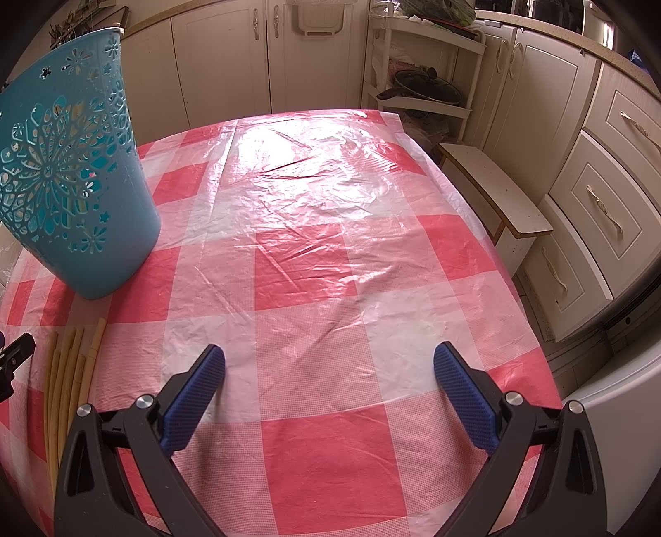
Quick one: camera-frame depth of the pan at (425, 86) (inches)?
27.2 inches or so.
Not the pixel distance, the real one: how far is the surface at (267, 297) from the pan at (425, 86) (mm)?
It comes to 980 millimeters.
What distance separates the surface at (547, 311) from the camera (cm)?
Looks like 51.6 centimeters.
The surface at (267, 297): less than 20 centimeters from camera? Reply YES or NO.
YES
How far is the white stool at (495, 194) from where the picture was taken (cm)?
The camera is 50.0 centimeters from the white stool at (495, 194).
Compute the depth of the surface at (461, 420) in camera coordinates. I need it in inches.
Close to 3.0 inches.
